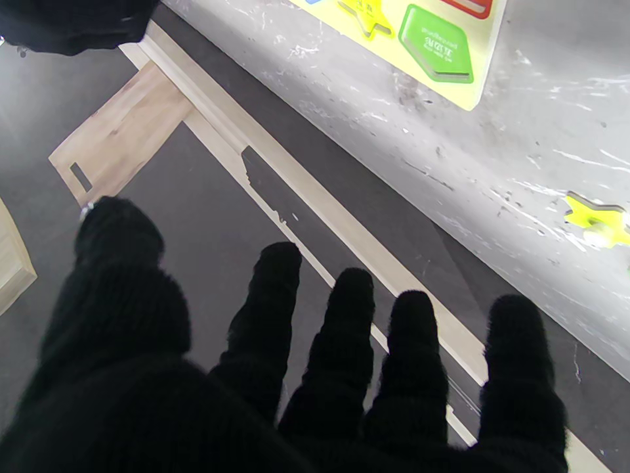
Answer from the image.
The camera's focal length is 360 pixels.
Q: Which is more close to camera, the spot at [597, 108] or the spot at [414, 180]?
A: spot at [597, 108]
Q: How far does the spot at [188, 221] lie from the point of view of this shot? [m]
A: 0.547
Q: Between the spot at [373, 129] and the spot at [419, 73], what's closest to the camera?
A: spot at [419, 73]
